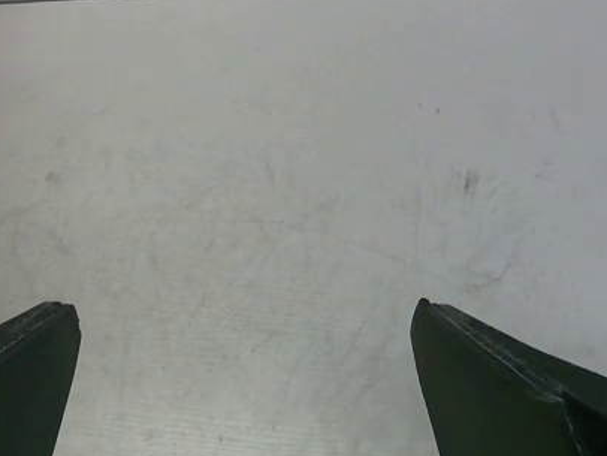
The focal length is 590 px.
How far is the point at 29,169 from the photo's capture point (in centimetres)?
56.3

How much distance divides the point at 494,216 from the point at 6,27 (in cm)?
59.6

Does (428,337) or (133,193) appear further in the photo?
(133,193)

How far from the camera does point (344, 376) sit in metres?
0.429

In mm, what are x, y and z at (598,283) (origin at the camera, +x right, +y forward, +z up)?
(211, 443, -40)

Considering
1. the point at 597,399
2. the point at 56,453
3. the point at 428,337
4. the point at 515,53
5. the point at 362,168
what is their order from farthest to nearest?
1. the point at 515,53
2. the point at 362,168
3. the point at 56,453
4. the point at 428,337
5. the point at 597,399

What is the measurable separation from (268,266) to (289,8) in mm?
308

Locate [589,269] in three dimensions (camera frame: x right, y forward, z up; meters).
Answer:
(0.208, 0.449, -0.031)

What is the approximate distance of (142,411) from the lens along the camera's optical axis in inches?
16.93

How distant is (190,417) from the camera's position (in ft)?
1.393

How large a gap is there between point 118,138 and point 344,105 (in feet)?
0.729

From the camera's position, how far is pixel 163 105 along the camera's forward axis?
58.4cm

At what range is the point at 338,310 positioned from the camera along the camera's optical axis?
1.491 feet

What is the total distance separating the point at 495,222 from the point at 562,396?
40.8 centimetres

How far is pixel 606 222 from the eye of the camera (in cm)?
46.7

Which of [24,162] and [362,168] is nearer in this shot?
[362,168]

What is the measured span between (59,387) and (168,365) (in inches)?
12.77

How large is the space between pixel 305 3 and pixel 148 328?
0.384 meters

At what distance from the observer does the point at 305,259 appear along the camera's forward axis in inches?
18.87

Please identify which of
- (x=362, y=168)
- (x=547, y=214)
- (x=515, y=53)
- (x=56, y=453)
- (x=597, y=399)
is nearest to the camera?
(x=597, y=399)

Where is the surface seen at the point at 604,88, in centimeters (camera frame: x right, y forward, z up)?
(25.7, 52.9, 11.9)

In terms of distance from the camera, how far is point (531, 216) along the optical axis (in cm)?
47.6

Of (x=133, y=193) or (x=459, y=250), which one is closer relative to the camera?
(x=459, y=250)
